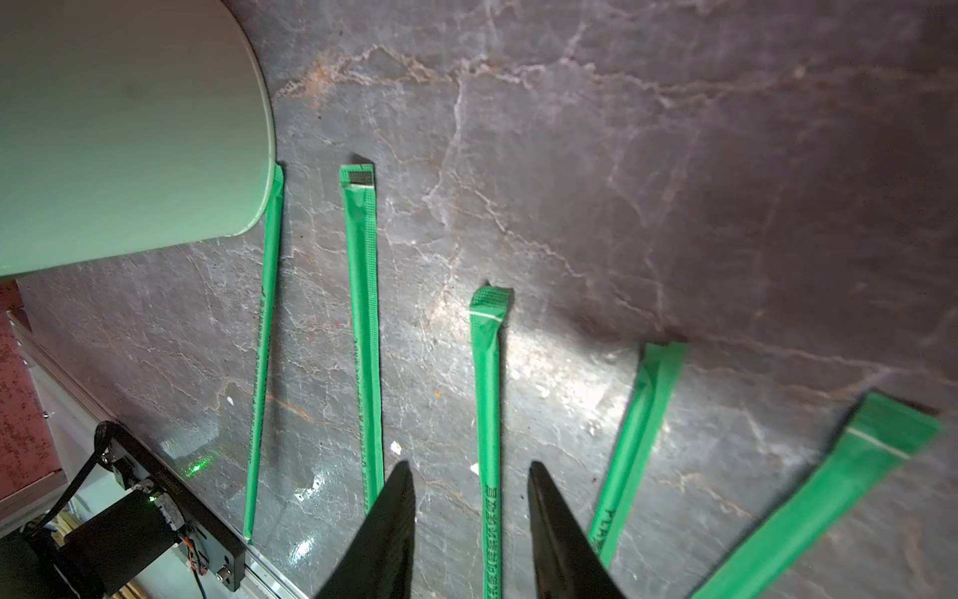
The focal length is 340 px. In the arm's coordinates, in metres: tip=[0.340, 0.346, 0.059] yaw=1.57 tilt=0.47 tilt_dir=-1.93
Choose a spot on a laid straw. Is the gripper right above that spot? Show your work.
Laid straw: at (486, 394)
Going straight down, the gripper lands at: (523, 396)
Error right in the image: about -0.014 m
Error up in the image: about 0.000 m
Image right, in the arm's axes = (cos(yaw), sin(yaw)) = (cos(1.57), sin(1.57)) = (0.001, 1.000)
Image up, in the arm's axes = (-sin(yaw), cos(yaw)) = (-1.000, 0.001)
Move = error right * image right + error up * image up = -0.014 * (0.001, 1.000) + 0.000 * (-1.000, 0.001) = (0.000, -0.014) m
New position = tip + move = (0.340, 0.346) + (0.000, -0.014) = (0.340, 0.332) m
Length of the move = sqrt(0.000^2 + (-0.014)^2) = 0.014 m
Lined up (within 0.02 m)? 0.014 < 0.02, so yes
